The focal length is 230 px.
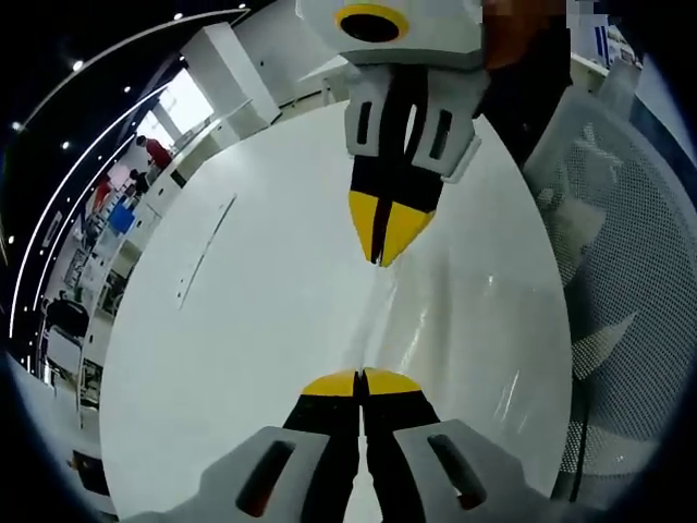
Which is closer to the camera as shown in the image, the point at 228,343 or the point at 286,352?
the point at 286,352

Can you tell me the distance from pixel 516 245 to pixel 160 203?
2.500 meters

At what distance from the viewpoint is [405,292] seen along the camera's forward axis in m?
0.226

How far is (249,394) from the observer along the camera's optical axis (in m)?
0.215

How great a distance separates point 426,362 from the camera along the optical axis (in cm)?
18.3

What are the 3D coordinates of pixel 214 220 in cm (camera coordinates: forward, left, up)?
(46.8, 33.2, 9.6)

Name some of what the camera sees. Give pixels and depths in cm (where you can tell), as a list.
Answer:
- grey mesh chair (626,272)
- white table (251,360): 24.0 cm
- clear plastic zip bag (378,318)

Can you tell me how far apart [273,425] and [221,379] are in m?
0.103

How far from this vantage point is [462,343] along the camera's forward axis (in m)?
0.180

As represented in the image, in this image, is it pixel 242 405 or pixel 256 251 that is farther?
pixel 256 251

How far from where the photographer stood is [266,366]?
0.753 ft

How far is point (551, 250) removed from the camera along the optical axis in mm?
185

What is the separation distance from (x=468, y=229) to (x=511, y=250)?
56mm

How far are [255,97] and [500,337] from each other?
439.4 centimetres

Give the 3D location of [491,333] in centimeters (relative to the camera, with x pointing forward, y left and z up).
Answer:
(17.4, -12.5, -6.6)

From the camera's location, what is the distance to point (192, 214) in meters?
0.565

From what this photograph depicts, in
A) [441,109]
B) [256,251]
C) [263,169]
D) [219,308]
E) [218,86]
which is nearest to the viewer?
[441,109]

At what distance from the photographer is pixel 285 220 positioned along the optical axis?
35.8 cm
